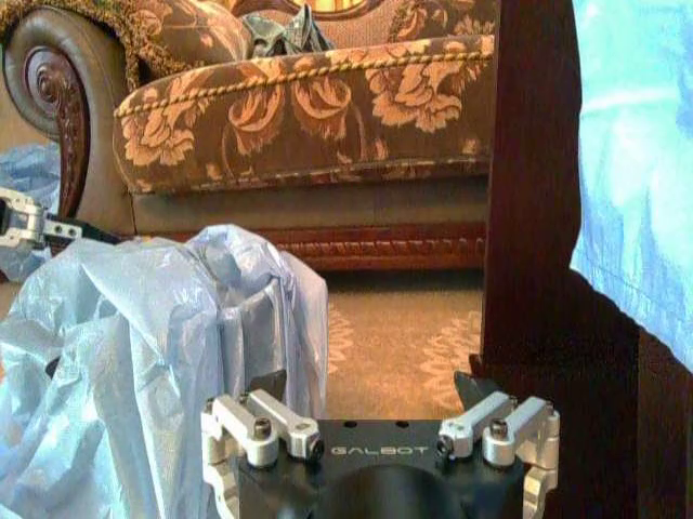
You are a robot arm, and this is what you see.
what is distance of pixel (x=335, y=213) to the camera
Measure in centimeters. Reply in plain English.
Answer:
Pixel (x=335, y=213) is at a depth of 88.9 centimeters.
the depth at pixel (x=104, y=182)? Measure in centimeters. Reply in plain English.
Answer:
The depth of pixel (x=104, y=182) is 95.9 centimeters.
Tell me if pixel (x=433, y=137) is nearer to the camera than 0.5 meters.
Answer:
nope
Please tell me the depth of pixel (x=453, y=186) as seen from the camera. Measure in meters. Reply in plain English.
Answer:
From the viewpoint of this photo, pixel (x=453, y=186) is 0.835 meters away.
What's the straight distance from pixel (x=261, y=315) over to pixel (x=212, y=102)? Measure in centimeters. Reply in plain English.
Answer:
The estimated distance from pixel (x=212, y=102) to pixel (x=261, y=315) is 65.8 centimeters.
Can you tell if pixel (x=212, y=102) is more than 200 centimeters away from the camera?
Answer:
nope
